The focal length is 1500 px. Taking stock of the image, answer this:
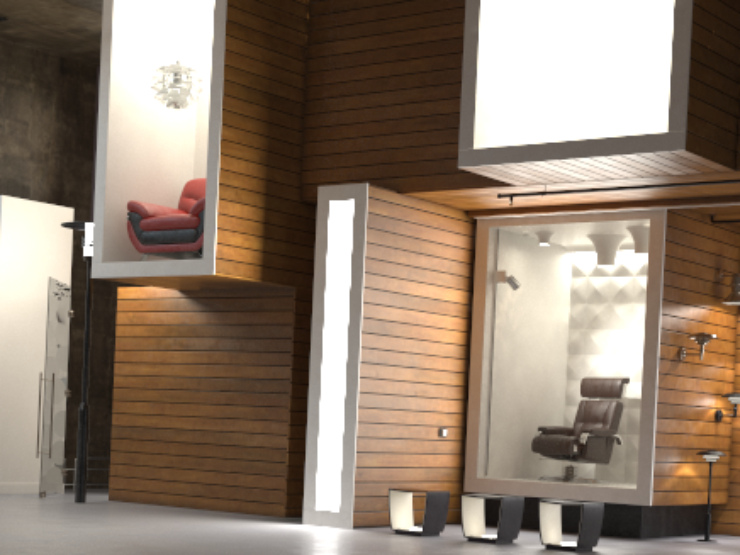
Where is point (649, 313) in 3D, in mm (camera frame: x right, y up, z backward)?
(2530, -329, -13678)

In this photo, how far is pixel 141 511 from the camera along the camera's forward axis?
562 inches

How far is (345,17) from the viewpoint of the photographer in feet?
47.7

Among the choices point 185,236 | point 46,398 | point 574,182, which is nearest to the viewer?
point 574,182

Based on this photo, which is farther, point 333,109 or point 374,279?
point 333,109

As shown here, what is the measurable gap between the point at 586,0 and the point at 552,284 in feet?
10.4

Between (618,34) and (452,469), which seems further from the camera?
(452,469)

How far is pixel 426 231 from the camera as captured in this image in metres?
14.3

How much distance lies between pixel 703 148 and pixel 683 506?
430cm

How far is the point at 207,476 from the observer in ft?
49.2

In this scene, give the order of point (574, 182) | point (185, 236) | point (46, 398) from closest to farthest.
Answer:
point (574, 182)
point (185, 236)
point (46, 398)

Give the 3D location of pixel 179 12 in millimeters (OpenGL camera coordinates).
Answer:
(-1916, 2630, -15490)

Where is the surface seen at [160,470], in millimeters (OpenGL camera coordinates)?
(-2167, -1995, -15409)

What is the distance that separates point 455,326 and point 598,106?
8.26ft

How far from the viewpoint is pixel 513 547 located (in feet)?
39.4

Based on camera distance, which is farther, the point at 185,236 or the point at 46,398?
the point at 46,398

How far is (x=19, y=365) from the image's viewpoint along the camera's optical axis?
53.7 ft

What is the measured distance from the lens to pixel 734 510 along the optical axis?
14803mm

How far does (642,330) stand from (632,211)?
6.75ft

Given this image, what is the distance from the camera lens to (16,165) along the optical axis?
17415mm

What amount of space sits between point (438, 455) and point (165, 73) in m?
4.43

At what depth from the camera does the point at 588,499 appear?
45.4 ft

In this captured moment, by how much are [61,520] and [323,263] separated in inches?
129
